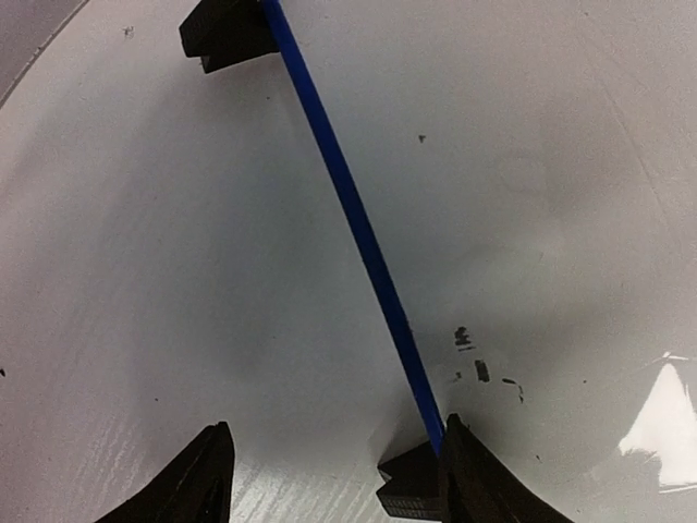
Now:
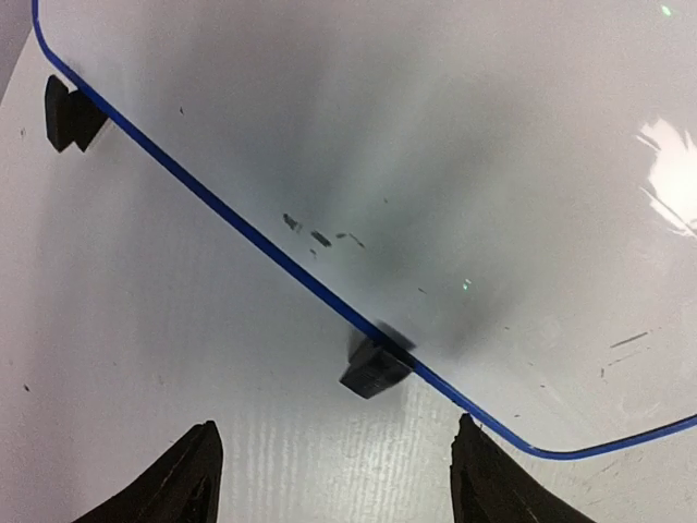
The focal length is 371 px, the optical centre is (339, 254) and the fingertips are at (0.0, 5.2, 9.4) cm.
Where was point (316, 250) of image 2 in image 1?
[464, 376]
